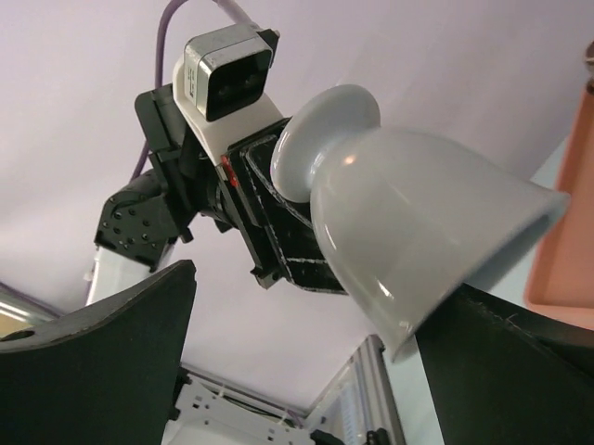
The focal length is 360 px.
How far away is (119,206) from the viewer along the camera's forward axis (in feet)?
0.94

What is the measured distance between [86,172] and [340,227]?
2.039 ft

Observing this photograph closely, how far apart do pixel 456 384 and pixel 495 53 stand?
1.927ft

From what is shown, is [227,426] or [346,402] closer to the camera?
[227,426]

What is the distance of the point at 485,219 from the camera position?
0.10 m

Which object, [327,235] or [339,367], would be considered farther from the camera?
[339,367]

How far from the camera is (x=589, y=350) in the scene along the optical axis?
5.3cm

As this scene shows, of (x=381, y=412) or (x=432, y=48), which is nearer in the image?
(x=432, y=48)

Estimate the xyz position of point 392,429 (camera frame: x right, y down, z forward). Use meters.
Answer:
(0.154, 0.338, 0.567)

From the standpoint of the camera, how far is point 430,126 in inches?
23.14

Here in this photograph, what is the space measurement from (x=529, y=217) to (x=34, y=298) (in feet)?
2.90

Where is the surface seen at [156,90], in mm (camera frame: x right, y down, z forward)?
(-101, -92, 263)

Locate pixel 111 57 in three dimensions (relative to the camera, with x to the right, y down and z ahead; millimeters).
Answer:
(-274, -240, 541)

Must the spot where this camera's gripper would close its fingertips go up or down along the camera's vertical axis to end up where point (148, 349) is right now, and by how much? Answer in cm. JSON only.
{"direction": "down", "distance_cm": 2.1}

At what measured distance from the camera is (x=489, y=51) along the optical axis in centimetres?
53.8

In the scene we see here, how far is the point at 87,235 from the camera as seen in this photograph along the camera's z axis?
2.197 feet

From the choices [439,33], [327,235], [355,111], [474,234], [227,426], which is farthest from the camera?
[439,33]

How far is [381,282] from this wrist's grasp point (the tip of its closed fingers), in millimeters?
45

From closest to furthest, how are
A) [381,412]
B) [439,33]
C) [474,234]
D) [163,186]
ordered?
[474,234], [163,186], [439,33], [381,412]

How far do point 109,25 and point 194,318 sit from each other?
55.0 cm

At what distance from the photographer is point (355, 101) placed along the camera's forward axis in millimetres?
154

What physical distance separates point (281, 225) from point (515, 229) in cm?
14.0

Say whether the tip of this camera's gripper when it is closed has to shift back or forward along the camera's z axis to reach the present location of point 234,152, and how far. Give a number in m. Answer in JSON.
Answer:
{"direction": "forward", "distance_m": 0.054}

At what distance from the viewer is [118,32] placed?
528 mm

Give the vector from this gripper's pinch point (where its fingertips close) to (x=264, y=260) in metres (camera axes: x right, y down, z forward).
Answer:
(-0.019, 0.010, 0.087)

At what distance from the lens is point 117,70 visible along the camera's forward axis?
549 mm
